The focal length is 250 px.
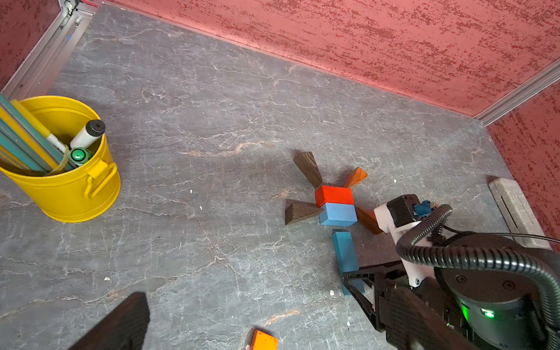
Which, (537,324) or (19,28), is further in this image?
(19,28)

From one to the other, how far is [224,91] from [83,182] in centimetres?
31.1

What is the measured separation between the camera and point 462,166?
2.226ft

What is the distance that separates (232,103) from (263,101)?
0.068 metres

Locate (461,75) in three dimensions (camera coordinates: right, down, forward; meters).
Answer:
(0.513, -0.266, 0.714)

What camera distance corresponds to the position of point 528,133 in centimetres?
75.6

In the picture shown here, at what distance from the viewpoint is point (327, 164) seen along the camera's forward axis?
0.506 metres

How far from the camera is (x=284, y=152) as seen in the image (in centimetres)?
47.9

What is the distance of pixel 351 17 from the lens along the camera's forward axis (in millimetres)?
556

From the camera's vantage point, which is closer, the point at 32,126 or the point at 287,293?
the point at 32,126

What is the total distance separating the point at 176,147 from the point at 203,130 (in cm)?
5.8

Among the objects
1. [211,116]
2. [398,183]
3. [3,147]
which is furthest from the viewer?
[398,183]

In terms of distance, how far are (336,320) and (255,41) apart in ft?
1.870

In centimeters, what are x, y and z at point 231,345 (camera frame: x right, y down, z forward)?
(-6.0, 19.5, 31.2)

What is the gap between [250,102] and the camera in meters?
0.504

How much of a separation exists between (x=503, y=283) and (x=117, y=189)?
0.407 metres

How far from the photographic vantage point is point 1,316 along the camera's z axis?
0.248 m

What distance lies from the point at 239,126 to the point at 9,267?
349mm

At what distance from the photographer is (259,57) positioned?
57.8 cm

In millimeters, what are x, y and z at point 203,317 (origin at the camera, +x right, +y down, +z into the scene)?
(-97, 165, 314)

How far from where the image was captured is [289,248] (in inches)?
15.64

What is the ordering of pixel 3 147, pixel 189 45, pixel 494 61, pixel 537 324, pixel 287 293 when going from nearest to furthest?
pixel 537 324, pixel 3 147, pixel 287 293, pixel 189 45, pixel 494 61

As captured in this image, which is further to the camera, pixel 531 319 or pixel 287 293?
pixel 287 293
